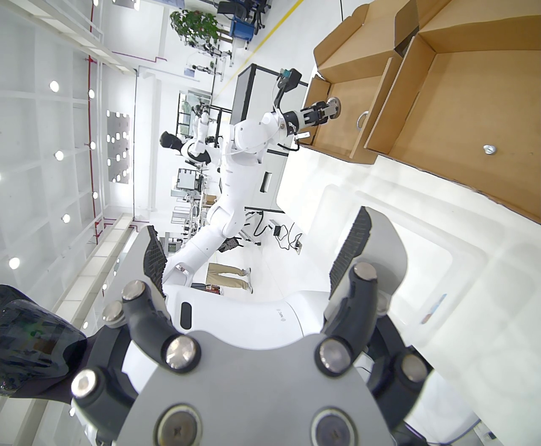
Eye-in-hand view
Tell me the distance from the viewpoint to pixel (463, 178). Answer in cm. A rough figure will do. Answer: 30 centimeters or so.
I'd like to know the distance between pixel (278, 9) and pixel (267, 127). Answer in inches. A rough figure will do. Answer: Estimated: 160 inches.
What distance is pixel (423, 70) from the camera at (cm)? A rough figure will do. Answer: Maybe 35 centimeters.
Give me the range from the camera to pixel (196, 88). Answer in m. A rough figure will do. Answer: Maybe 4.94 meters.
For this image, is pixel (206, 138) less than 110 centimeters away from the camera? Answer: nope
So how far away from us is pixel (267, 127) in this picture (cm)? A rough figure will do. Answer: Maybe 47 centimeters.
